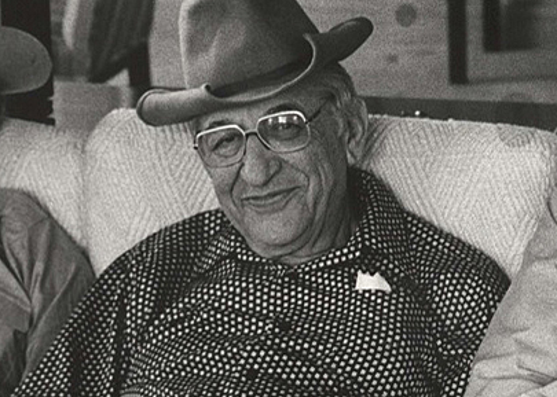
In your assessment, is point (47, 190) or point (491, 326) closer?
point (491, 326)

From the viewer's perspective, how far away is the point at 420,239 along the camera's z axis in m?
2.29

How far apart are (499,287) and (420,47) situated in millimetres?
3966

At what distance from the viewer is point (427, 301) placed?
87.5 inches

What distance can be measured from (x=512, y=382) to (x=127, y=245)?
694 millimetres

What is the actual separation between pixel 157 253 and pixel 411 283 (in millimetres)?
385

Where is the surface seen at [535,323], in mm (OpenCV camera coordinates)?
(333, 162, 2108)

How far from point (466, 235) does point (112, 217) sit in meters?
0.56

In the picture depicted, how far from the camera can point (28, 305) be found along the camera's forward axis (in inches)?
97.5

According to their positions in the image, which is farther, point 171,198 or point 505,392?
point 171,198

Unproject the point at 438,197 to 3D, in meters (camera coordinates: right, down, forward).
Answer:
(0.23, 0.00, 2.35)

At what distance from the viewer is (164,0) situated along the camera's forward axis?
6.52 metres

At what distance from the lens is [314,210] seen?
2.26m

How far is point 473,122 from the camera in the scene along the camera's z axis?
2.41 metres

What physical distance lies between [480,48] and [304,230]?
391cm

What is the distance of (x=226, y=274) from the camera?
90.8 inches

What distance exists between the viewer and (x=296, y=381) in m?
2.17

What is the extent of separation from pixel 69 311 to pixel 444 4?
392 cm

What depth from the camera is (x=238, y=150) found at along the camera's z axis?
7.49 feet

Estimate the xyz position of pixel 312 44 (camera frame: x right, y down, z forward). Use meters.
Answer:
(0.05, -0.21, 2.27)

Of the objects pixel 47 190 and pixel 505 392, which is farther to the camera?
pixel 47 190
